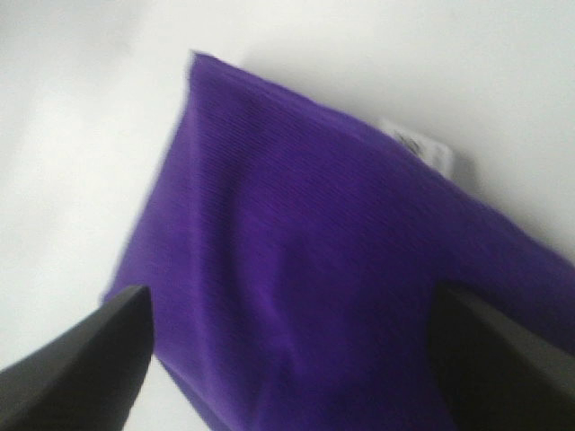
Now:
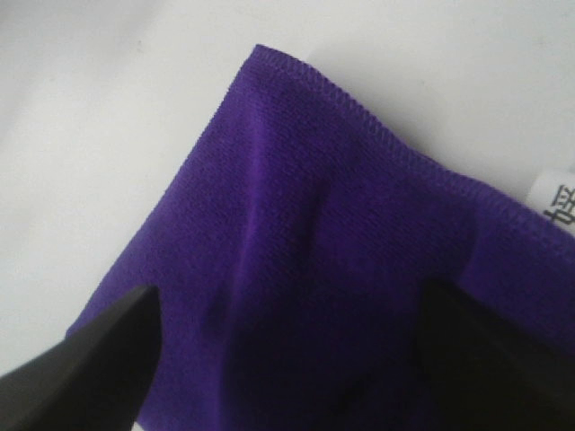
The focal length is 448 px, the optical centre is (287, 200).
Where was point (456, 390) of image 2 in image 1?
on the gripper
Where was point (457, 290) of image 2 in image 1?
on the gripper
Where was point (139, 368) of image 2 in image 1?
on the gripper
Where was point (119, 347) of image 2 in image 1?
on the gripper
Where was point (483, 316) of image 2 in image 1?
on the gripper
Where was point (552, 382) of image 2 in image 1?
on the gripper
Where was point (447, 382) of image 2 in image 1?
on the gripper
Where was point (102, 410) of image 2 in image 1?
on the gripper
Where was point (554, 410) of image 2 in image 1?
on the gripper
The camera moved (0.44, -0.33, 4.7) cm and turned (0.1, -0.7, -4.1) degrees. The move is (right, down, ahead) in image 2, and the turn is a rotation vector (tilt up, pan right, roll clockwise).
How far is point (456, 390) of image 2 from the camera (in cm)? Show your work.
Match in image 1: it moves with the camera, so can't triangulate
Depth ≈ 9.9 cm
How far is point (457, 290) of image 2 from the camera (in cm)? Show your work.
Match in image 1: it moves with the camera, so can't triangulate
Depth ≈ 11.0 cm
